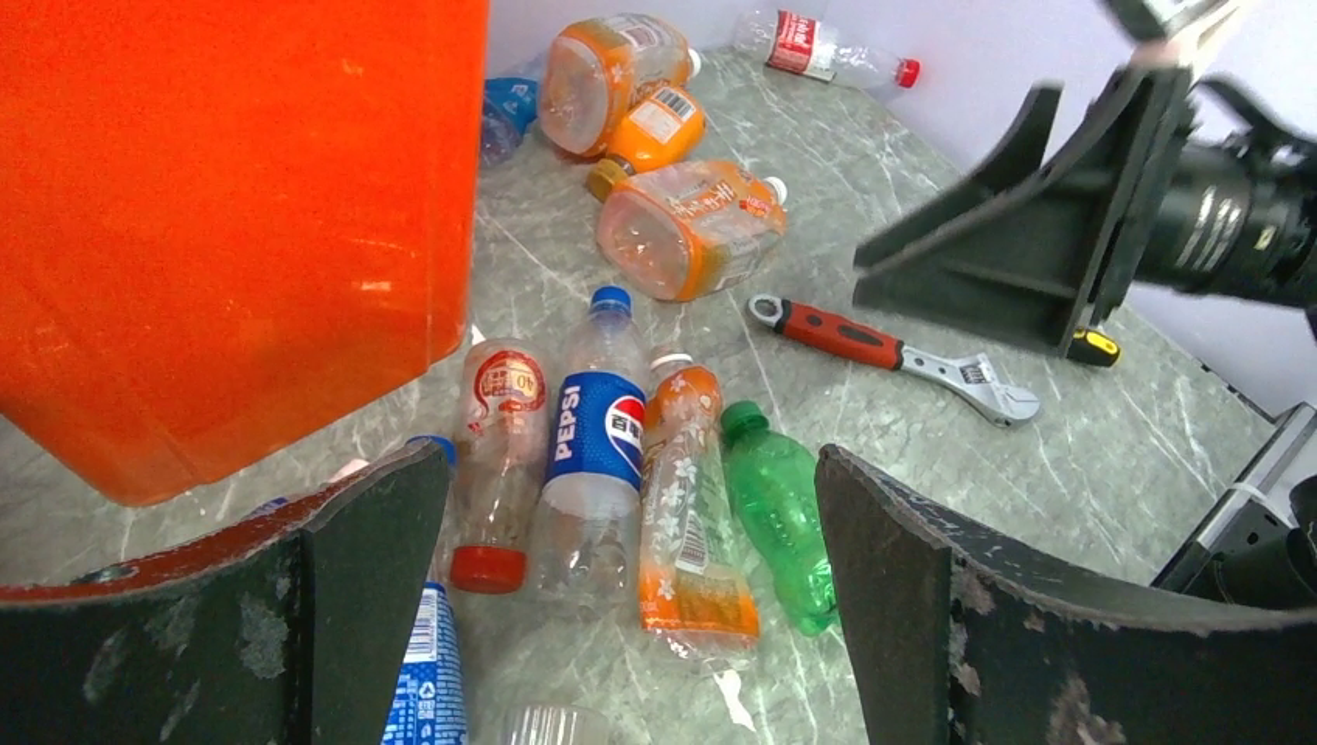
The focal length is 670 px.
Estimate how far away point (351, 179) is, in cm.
30.6
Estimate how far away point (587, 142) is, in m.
0.596
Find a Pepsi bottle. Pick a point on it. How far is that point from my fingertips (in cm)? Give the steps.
Where the fingertips would meet: pixel (629, 455), depth ≈ 14.9 cm
Pepsi bottle: pixel (587, 512), depth ≈ 37.0 cm
Forward = object depth - fingertip depth = 37.0 - 14.9 = 22.1 cm
Right of the fingertips ≈ -3.2 cm
Down from the fingertips ≈ 5.7 cm
Total distance = sqrt(forward^2 + right^2 + down^2) = sqrt(22.1^2 + (-3.2)^2 + 5.7^2) = 23.0 cm
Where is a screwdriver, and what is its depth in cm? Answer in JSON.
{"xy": [1095, 349], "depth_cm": 60.0}
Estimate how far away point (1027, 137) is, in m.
0.318
